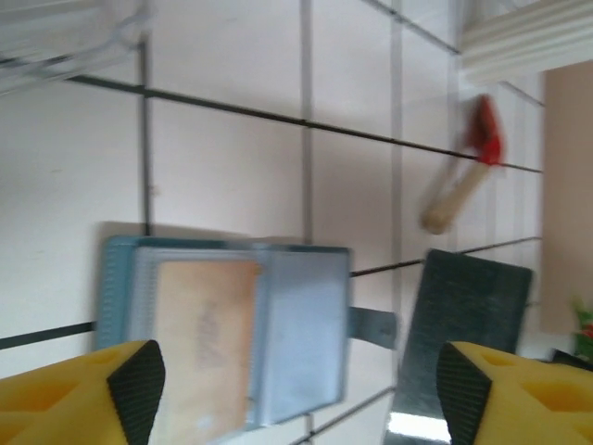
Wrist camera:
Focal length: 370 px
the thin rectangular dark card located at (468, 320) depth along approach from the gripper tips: 46 millimeters
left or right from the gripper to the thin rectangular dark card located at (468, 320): right
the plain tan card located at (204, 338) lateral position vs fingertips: 44 millimeters left
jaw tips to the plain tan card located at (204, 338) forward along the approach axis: 59 millimeters
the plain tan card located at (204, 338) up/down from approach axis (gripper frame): 50 millimeters down
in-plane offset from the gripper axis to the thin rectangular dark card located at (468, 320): 68 millimeters right; 28 millimeters down
